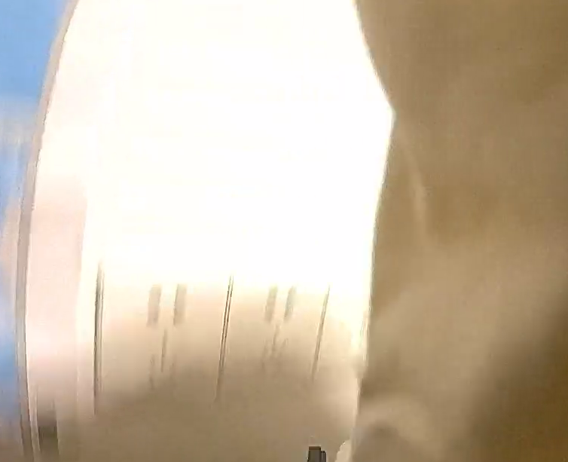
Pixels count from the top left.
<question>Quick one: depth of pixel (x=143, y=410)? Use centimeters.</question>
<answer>About 24.9 cm</answer>
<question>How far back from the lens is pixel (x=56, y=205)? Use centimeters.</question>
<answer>About 20.8 cm</answer>
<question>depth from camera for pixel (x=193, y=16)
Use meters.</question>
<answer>About 0.233 m</answer>
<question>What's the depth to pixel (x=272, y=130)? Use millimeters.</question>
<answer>About 275 mm</answer>
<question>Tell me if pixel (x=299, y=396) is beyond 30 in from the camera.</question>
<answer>No</answer>
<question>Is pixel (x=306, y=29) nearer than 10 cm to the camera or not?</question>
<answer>No</answer>
